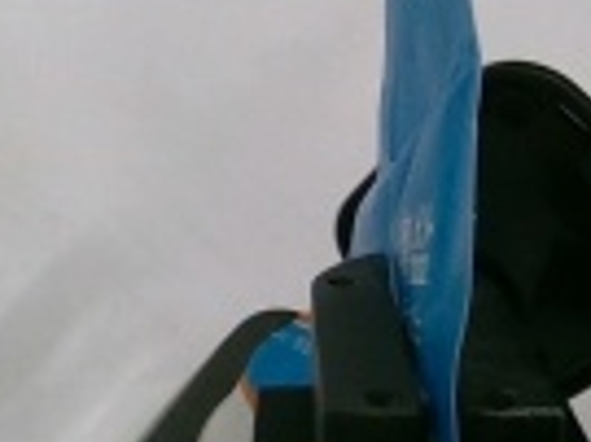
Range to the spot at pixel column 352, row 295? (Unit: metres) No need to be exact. 0.11 m
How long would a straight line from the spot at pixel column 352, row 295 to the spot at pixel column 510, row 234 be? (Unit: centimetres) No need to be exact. 11 cm
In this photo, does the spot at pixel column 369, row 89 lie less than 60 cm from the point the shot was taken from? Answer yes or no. yes
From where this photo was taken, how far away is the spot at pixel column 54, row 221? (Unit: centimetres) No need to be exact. 31 cm
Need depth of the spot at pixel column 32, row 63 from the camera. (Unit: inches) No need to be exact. 13 in
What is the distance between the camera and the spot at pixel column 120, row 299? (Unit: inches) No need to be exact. 12 in
